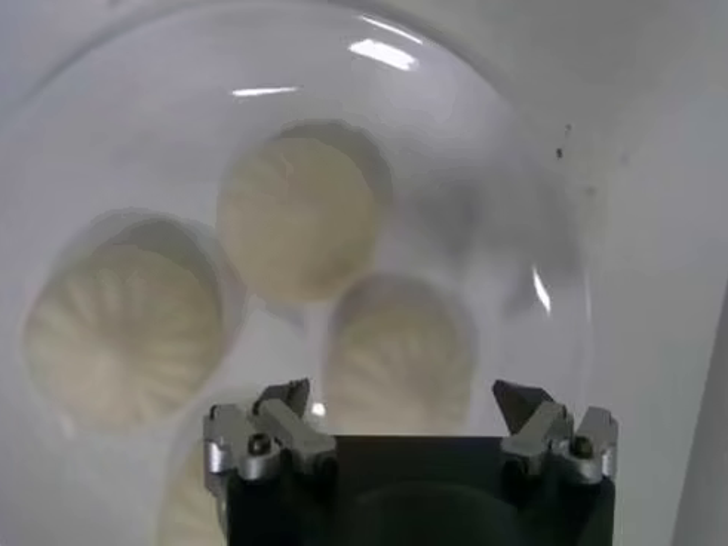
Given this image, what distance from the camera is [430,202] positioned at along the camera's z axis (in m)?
0.270

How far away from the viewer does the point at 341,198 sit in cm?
26.0

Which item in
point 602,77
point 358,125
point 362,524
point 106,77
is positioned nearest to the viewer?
point 362,524

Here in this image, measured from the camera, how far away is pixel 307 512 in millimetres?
129

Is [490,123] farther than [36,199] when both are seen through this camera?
Yes

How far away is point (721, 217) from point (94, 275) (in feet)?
1.242

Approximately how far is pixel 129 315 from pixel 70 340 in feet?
0.077

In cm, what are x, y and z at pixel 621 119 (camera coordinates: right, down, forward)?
(16.5, -9.8, 30.4)

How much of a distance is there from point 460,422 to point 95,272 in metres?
0.206

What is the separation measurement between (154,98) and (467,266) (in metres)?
0.182

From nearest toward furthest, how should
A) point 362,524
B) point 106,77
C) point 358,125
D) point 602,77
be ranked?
point 362,524
point 106,77
point 358,125
point 602,77

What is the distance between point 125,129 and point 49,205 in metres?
0.049

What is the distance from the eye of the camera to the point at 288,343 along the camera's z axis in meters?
0.261

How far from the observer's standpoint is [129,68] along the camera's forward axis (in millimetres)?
224

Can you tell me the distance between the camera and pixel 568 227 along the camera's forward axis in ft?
0.895

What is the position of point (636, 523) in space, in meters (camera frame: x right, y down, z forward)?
(0.182, 0.167, 0.314)

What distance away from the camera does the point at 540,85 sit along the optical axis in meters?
0.291

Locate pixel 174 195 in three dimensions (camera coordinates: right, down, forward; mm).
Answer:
(-94, -39, 243)

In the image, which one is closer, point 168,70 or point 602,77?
point 168,70

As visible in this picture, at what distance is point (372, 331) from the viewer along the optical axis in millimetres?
271

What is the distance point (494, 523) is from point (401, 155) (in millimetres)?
190

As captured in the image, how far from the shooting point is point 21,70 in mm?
234
